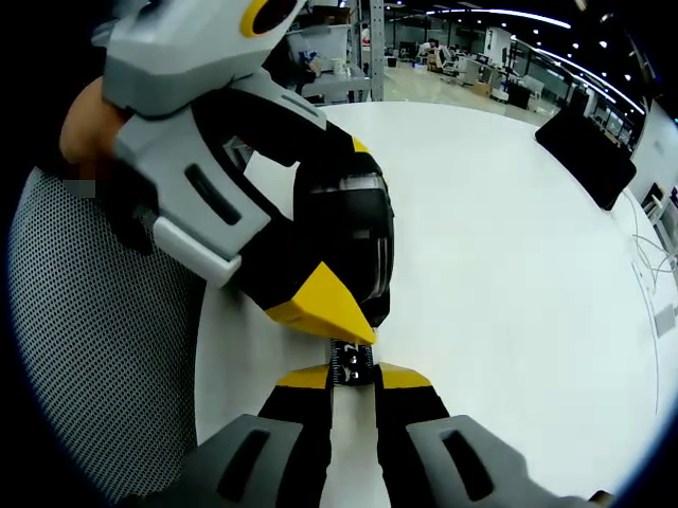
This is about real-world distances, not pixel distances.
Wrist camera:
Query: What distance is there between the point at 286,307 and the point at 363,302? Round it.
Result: Roughly 5 cm.
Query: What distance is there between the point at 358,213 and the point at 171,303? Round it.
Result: Roughly 17 cm.
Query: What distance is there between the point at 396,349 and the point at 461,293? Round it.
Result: Roughly 6 cm.
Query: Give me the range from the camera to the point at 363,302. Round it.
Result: Roughly 11 cm from the viewpoint.
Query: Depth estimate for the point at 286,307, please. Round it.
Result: 8 cm, roughly.
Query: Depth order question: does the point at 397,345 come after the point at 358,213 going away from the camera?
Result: yes
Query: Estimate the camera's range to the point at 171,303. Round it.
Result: Roughly 14 cm from the viewpoint.
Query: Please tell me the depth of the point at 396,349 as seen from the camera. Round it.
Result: The camera is 13 cm from the point at 396,349.
